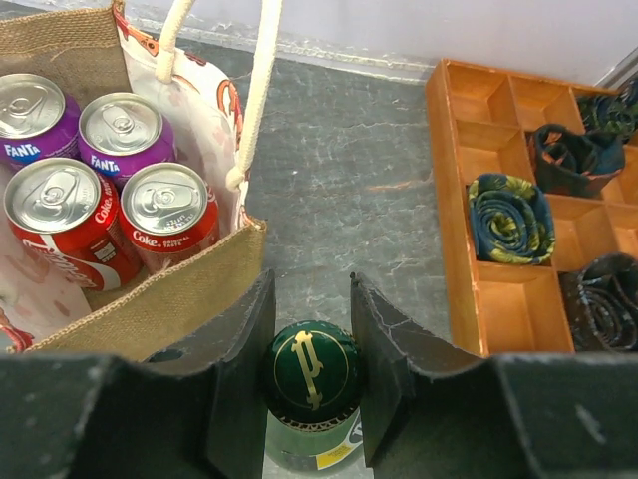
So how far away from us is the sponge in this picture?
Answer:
This photo doesn't show any sponge.
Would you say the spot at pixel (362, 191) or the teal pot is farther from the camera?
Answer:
I can't spot any teal pot.
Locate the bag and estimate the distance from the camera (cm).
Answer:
(160, 300), 21.6 cm
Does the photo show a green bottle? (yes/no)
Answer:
yes
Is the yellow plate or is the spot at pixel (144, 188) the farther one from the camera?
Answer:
I can't answer that: there isn't a yellow plate in the photo.
